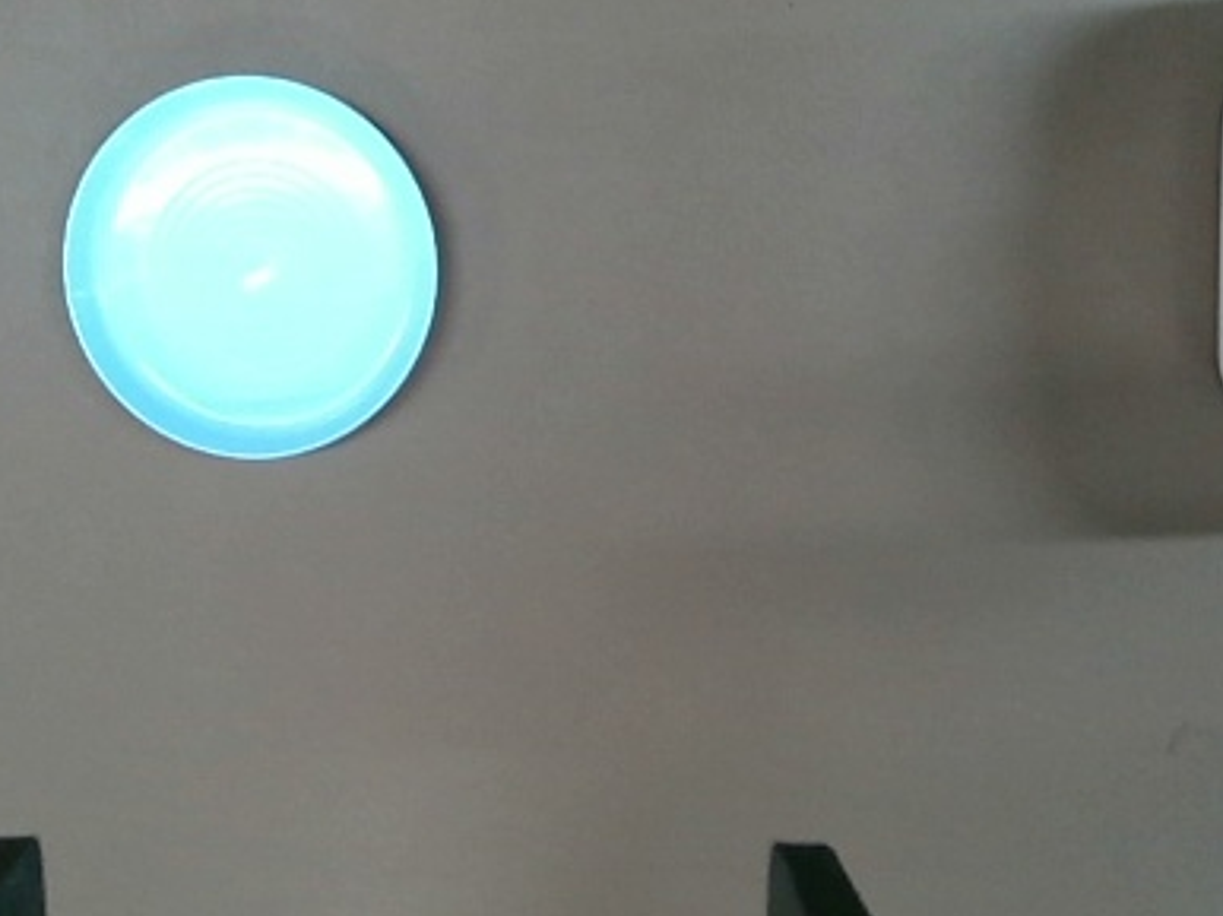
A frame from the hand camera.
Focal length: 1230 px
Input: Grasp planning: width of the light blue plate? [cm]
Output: Maybe 18 cm.
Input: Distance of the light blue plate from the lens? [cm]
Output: Roughly 61 cm.
